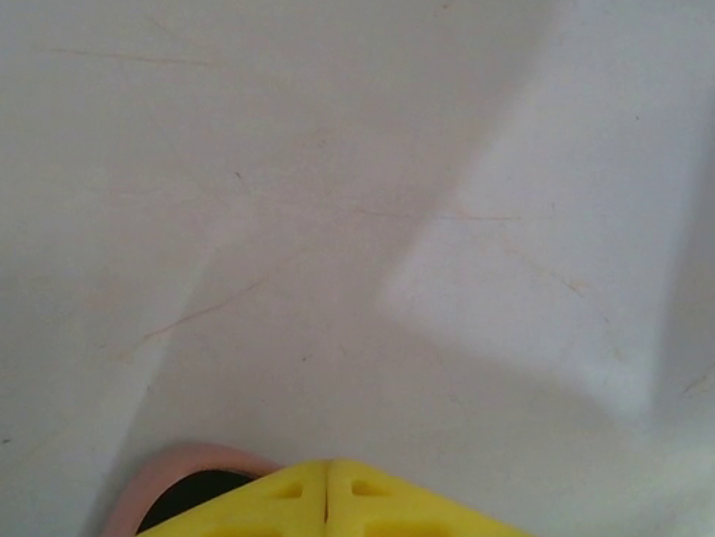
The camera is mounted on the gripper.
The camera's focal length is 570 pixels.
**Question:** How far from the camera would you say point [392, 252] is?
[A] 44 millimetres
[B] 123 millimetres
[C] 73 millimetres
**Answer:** [B] 123 millimetres

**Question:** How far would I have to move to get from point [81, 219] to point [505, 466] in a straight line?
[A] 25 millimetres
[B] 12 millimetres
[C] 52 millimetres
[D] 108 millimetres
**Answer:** [D] 108 millimetres

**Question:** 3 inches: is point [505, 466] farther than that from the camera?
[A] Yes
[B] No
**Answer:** [A] Yes

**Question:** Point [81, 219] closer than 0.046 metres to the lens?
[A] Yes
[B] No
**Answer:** [B] No

